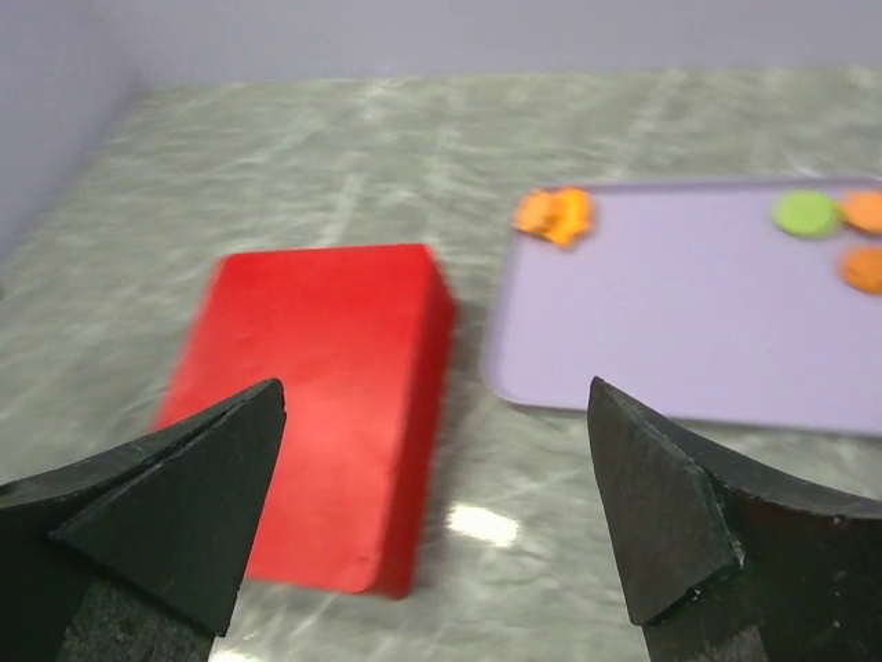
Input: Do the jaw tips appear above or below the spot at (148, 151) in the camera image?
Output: below
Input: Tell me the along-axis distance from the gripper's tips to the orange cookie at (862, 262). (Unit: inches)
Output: 8.2
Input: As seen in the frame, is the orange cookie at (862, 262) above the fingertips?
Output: yes
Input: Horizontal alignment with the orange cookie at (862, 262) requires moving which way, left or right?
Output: right
